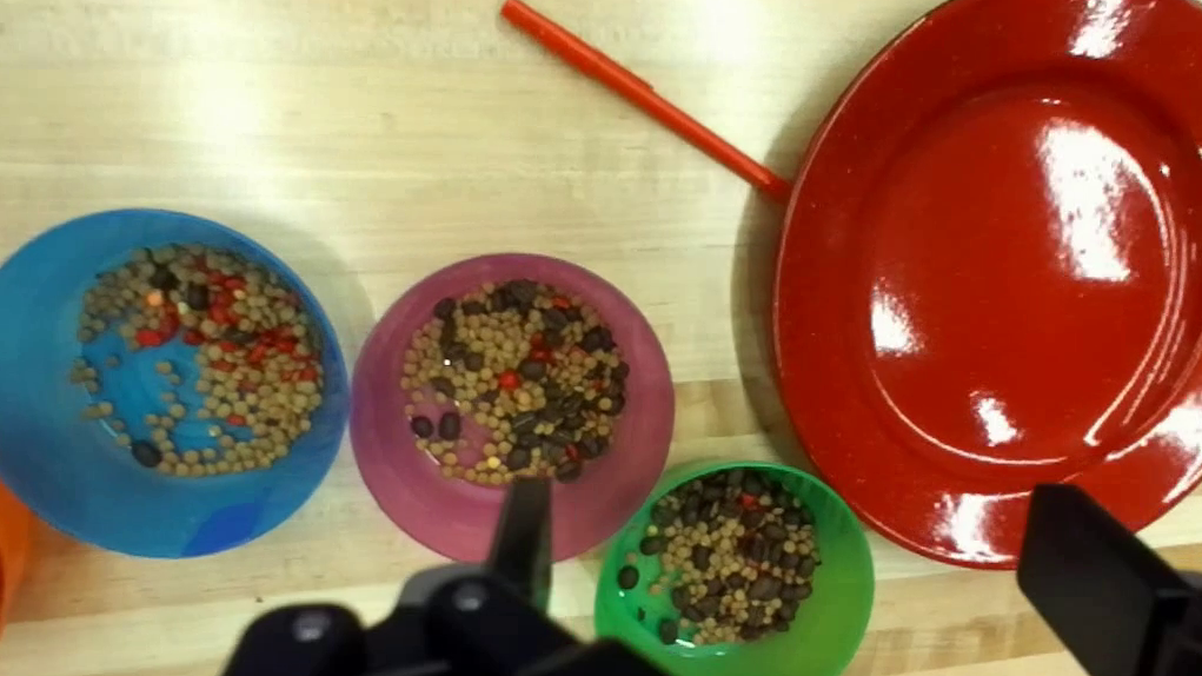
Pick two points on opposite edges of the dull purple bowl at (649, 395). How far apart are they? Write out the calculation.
Real span ≈ 12.1 cm
Edge pixels: (352, 408), (673, 408)
Span in the image = 673 - 352 = 321 px
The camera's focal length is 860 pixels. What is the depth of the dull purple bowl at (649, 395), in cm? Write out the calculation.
Depth = focal length × real span / span in the image = 860 × 12.1 / 321 = 32.4 cm
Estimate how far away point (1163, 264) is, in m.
0.394
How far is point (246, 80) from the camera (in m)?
0.314
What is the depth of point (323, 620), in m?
0.106
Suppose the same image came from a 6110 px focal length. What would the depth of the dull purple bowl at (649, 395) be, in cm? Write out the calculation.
Depth = focal length × real span / span in the image = 6110 × 12.1 / 321 = 230.3 cm
